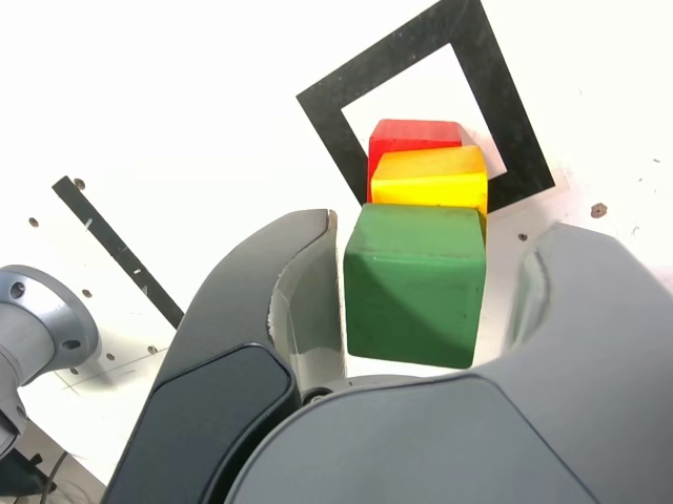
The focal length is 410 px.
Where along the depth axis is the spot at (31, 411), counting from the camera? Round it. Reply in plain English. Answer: By my estimate, the spot at (31, 411) is 0.45 m from the camera.
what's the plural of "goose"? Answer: geese
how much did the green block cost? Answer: can't tell from a photo
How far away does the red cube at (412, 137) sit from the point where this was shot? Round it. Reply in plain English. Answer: The photo places the red cube at (412, 137) at a depth of 0.18 m.
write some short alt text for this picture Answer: a robot gripper above red, yellow and green blocks on a white surface with black markings.
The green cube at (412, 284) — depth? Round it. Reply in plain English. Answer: The depth at the green cube at (412, 284) is 0.11 m.
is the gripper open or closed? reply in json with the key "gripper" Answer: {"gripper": "open"}
